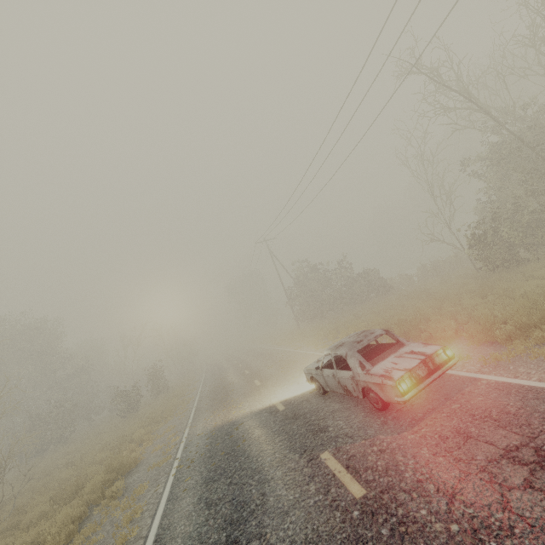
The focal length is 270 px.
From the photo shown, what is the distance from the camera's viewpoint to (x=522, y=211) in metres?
13.0

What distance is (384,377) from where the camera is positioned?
5.36m

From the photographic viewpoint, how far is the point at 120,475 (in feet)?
33.8

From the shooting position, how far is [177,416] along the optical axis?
1612cm

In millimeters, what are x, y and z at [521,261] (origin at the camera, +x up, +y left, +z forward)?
(566, -12268, 13422)

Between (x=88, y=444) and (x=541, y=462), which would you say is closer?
(x=541, y=462)

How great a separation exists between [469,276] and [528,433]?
1641 centimetres

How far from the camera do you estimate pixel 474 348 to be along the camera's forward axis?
7484mm

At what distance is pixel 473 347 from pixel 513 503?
5.66 m

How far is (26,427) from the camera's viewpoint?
2358cm

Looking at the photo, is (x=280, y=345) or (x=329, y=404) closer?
(x=329, y=404)

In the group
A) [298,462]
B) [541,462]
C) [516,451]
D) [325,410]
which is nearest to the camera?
[541,462]

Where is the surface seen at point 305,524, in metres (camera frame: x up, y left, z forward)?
(-3.56, -0.46, 3.84)

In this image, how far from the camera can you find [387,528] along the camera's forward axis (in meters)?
3.23

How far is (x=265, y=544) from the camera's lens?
383 centimetres

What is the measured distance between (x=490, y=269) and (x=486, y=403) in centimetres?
1219

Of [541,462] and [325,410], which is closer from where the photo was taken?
[541,462]

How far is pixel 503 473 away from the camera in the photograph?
3271 millimetres

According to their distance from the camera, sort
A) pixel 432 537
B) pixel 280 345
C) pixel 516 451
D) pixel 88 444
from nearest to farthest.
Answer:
1. pixel 432 537
2. pixel 516 451
3. pixel 88 444
4. pixel 280 345

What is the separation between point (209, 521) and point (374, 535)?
3.24m
